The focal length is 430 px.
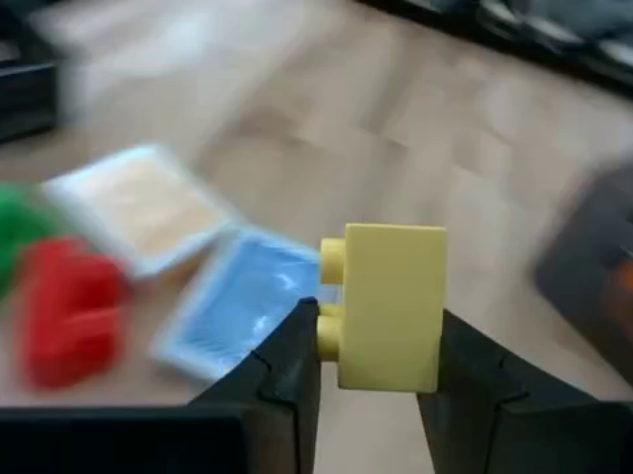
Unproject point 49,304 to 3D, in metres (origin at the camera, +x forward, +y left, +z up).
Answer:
(0.185, 0.115, -0.029)

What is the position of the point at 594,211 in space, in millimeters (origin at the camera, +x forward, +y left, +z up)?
(244, -162, 15)

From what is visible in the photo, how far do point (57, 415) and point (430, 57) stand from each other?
53.6 cm

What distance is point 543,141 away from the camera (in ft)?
1.380

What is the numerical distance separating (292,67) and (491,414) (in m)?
0.412

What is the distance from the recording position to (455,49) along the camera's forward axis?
528mm

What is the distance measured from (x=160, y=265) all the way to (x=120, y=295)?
0.94 inches

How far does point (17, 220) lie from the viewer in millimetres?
214

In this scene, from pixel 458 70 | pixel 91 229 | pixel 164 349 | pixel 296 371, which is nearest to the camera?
pixel 296 371

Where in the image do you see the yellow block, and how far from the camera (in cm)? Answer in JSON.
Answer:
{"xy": [384, 307], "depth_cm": 8.6}

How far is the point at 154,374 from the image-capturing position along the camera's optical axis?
0.673 ft

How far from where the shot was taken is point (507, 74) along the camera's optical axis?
0.508 meters

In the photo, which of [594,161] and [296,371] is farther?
[594,161]

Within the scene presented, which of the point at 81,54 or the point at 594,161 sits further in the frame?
the point at 594,161

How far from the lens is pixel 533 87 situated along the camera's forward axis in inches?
19.65

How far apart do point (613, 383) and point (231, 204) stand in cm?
26.2

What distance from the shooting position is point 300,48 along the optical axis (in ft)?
1.478

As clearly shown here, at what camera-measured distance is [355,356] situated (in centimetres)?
8.6
